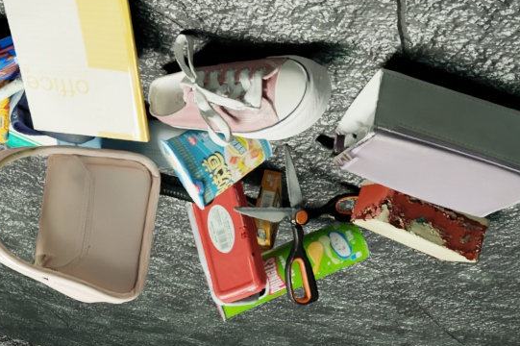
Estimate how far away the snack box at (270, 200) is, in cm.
127.9
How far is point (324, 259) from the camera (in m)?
1.252
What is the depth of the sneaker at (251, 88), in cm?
95.5
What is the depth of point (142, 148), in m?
1.133
